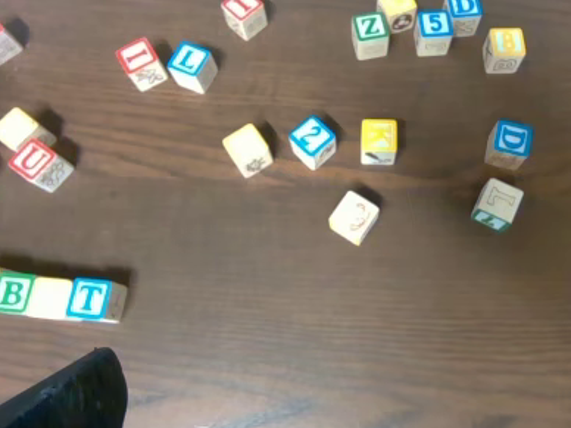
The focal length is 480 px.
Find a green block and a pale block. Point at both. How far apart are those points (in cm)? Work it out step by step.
Green block: at (13, 284), depth ≈ 36.8 cm
Pale block: at (246, 146), depth ≈ 40.5 cm
Difference across the image ≈ 20.6 cm
Depth difference = 40.5 - 36.8 = 3.7 cm
Distance = √(difference across the image² + depth difference²) = √(20.6² + 3.7²) = 20.9 cm
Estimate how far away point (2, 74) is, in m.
0.460
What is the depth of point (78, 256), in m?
0.406
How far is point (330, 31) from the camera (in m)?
0.478
